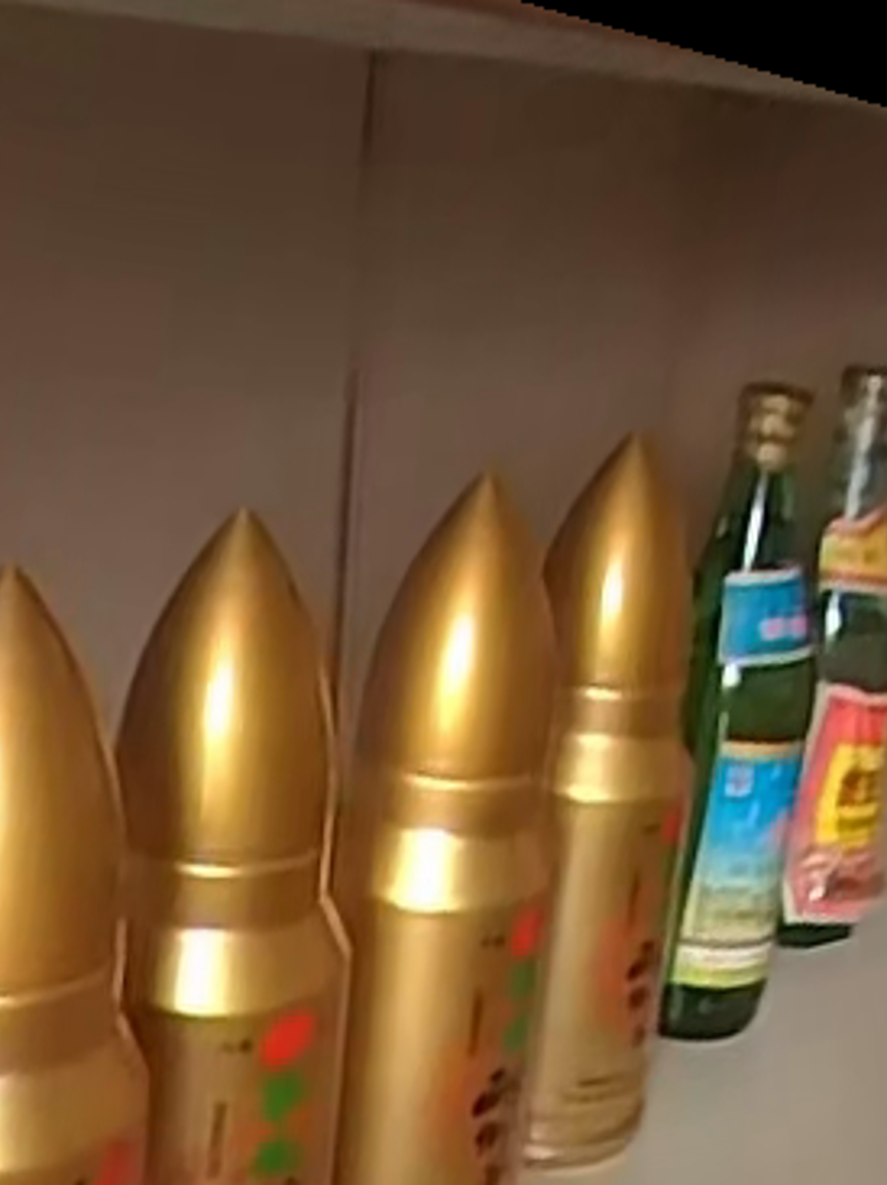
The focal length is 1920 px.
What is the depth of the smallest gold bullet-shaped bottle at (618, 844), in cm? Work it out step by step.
Edge pixels: (623, 442), (600, 1163)
True size: about 24.6 cm
Apparent size = sqrt((623 - 600)^2 + (1163 - 442)^2) = 721 px
Distance from the camera = focal length * true size / apparent size = 1920 * 24.6 / 721 = 65.5 cm
